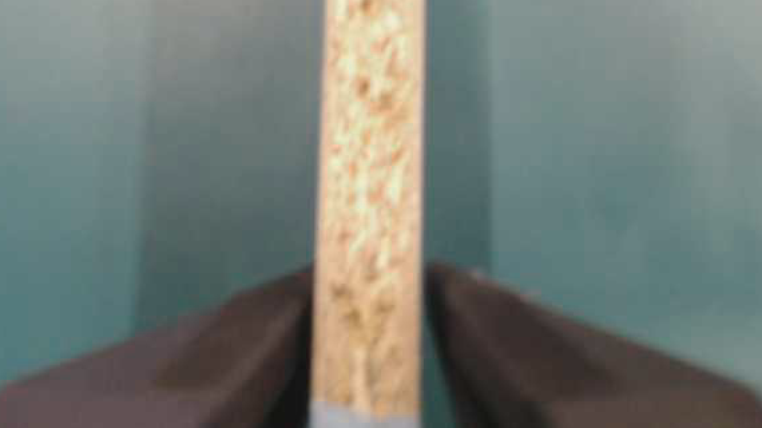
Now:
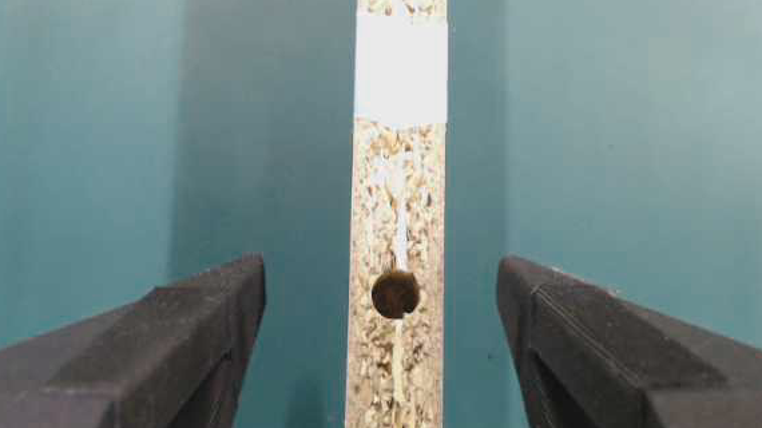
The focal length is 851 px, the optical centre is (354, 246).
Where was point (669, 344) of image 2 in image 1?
on the gripper
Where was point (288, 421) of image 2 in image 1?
out of view
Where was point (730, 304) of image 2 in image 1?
out of view
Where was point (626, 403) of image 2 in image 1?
on the gripper
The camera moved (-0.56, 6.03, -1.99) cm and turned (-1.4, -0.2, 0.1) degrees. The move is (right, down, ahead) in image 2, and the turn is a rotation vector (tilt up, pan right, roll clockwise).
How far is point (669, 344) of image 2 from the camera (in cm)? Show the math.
Same point in image 1: it moves with the camera, so can't triangulate
Estimated depth ≈ 10.0 cm
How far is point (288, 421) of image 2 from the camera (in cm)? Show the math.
Same point in image 1: out of view, so can't triangulate
Estimated depth ≈ 18.5 cm
